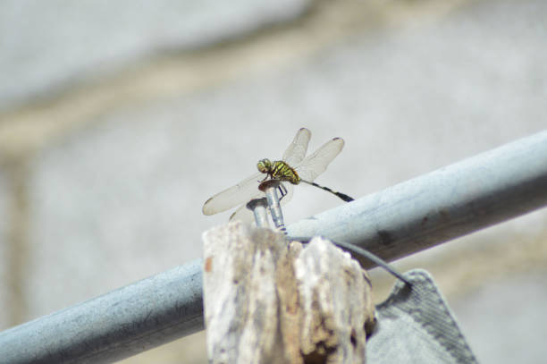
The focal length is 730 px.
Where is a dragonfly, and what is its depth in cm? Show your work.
Pixel: (281, 173)
Endpoints: (204, 212), (343, 146)
Apparent size = sqrt((343 - 204)**2 + (212 - 146)**2) = 154 px
True size ~ 6.3 cm
Depth = focal length * true size / apparent size = 730 * 6.3 / 154 = 29.9 cm
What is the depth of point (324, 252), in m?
0.174
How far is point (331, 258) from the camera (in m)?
0.174
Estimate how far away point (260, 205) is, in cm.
19.8
